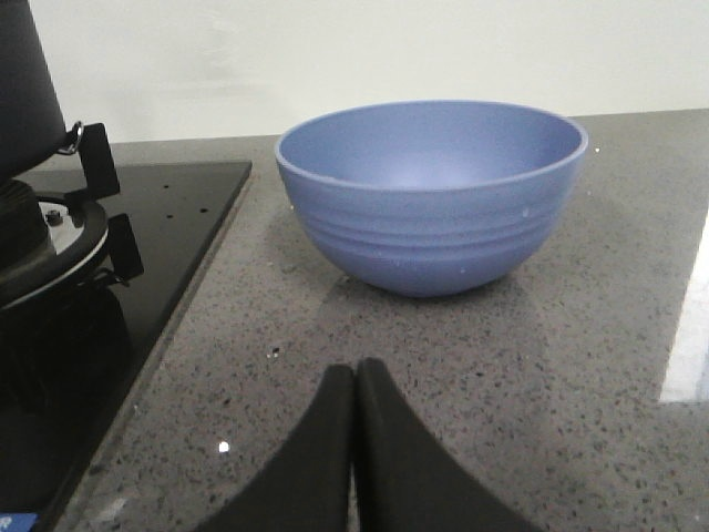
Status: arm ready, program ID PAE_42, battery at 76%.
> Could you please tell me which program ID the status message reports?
The status message reports program ID PAE_42.
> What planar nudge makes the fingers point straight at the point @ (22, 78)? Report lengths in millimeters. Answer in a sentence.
Along its own axes, the gripper should go toward the point @ (22, 78) by 167 millimeters to the left and 57 millimeters up.
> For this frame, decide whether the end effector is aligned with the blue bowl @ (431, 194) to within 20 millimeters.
no
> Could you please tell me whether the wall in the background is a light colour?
Yes, the wall in the background is a light, off-white colour.
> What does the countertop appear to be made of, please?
Speckled stone, such as granite
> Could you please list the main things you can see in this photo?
There is a blue bowl, a speckled countertop, a black cooktop surface, part of a dark appliance or pot, and dark gripper fingers.
